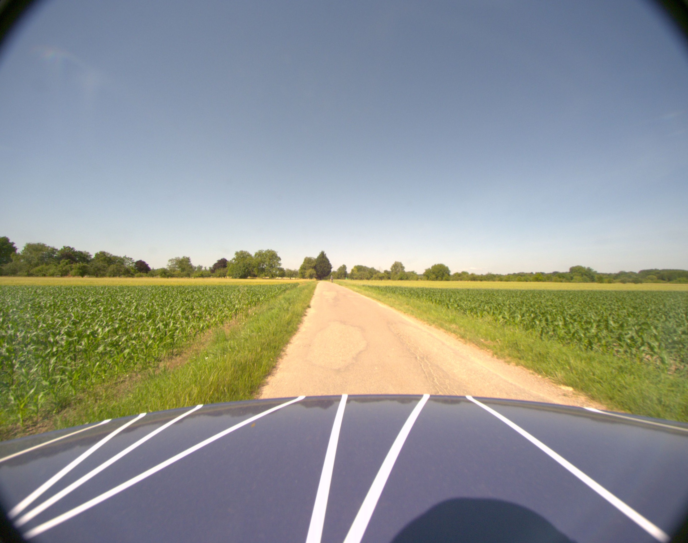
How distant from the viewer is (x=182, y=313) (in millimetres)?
8231

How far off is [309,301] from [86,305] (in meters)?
10.0

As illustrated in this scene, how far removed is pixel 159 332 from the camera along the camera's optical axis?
6033 mm

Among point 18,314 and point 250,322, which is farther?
point 18,314

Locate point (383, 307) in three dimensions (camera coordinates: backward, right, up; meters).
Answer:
(-11.85, 1.90, -1.64)

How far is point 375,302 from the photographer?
14071mm

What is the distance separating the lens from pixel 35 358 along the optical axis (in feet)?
13.5

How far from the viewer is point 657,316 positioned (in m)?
10.3

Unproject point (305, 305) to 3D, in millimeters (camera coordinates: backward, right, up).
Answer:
(-11257, -1834, -1457)

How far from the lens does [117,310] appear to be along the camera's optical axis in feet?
32.2

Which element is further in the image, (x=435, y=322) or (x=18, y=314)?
(x=18, y=314)

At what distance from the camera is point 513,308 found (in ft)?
39.4

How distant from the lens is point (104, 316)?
820 cm

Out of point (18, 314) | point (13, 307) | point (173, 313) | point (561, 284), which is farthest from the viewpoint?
point (561, 284)

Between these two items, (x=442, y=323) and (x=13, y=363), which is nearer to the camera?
(x=13, y=363)

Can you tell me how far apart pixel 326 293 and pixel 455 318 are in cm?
1374

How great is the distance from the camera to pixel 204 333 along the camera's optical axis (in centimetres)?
640

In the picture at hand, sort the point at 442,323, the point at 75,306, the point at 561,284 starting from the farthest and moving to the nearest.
the point at 561,284 → the point at 75,306 → the point at 442,323

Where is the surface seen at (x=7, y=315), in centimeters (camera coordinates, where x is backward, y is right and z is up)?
(-929, -1300, -161)

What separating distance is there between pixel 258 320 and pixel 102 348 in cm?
344

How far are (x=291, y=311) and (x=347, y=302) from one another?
4.92 metres

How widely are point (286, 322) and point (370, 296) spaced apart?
34.9 ft

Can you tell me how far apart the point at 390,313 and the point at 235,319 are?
6047mm
